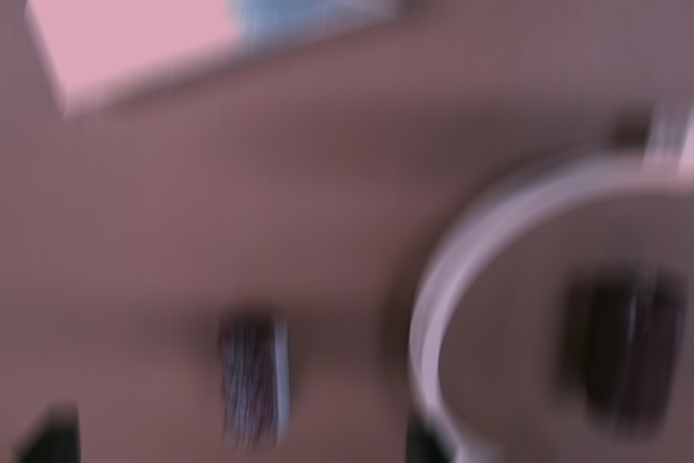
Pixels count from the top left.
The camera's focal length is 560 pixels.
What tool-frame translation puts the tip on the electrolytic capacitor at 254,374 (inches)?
0.0 in right, 0.0 in up, 2.6 in forward
